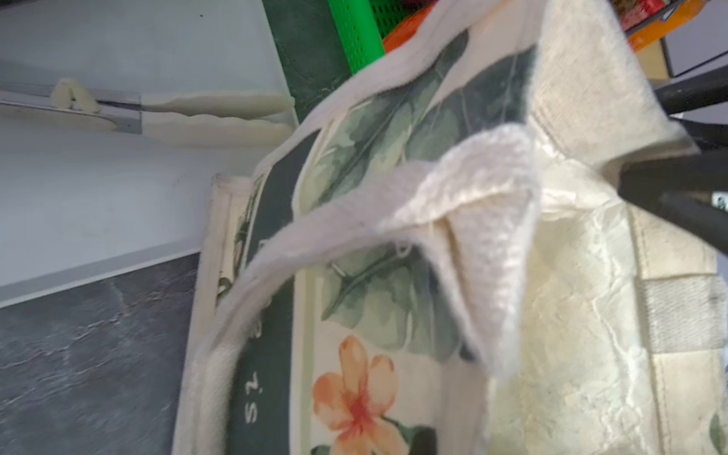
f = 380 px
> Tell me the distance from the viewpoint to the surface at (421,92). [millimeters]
Around 95 mm
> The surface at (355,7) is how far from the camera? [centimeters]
Around 24.8 cm
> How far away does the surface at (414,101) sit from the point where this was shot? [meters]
Around 0.097 m
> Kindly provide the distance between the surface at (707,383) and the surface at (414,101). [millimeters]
Around 186 mm
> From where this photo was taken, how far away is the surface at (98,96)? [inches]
Around 10.0 in
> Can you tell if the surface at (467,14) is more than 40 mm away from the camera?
Yes
